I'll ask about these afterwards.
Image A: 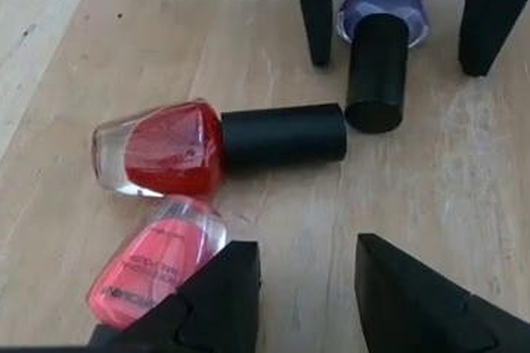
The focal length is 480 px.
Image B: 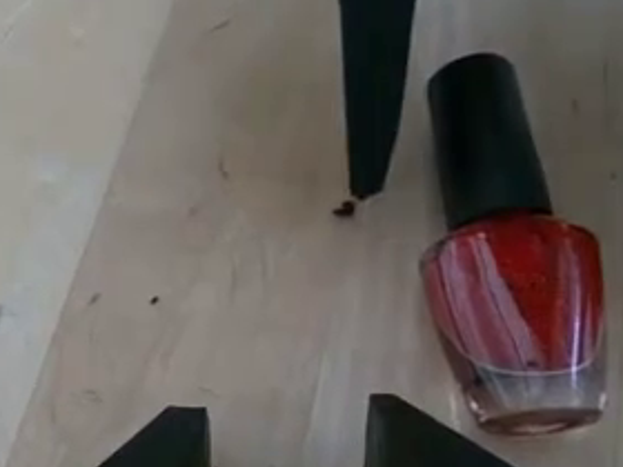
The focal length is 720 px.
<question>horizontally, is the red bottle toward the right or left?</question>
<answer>right</answer>
